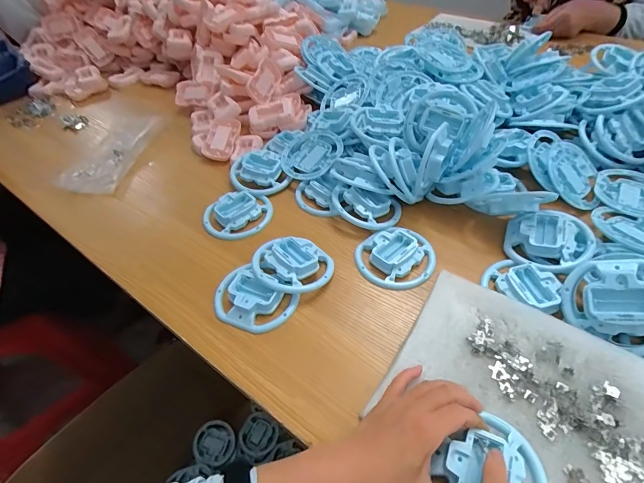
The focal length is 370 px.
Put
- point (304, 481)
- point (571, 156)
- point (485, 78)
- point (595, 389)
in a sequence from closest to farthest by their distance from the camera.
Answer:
1. point (304, 481)
2. point (595, 389)
3. point (571, 156)
4. point (485, 78)

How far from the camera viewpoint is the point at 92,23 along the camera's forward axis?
96.8cm

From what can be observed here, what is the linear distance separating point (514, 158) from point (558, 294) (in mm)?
263

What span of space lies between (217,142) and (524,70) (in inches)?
23.25

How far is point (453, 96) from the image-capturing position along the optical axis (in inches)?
22.01

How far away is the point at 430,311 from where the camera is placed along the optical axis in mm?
425

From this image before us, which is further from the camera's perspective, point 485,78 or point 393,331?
point 485,78

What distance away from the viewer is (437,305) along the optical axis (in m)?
0.430

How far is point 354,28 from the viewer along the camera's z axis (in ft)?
3.294

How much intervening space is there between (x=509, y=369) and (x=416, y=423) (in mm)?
135

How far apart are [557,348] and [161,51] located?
1.013 meters

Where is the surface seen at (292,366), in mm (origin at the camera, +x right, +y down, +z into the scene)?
(-33, 140, 411)

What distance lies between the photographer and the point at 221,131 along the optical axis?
2.223 feet

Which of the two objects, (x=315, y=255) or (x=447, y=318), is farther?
(x=315, y=255)

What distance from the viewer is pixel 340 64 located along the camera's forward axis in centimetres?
74.8

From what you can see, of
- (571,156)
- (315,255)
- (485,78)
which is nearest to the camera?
(315,255)

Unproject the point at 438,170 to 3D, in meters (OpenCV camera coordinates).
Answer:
(0.159, -0.096, 0.499)

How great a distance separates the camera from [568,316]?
16.13 inches

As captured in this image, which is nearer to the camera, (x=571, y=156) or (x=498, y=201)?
(x=498, y=201)

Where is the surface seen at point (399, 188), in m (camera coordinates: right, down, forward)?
(0.109, -0.074, 0.515)

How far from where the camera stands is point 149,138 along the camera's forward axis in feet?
2.333

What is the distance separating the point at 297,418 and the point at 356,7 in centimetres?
106.3

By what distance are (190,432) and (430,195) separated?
0.839 m
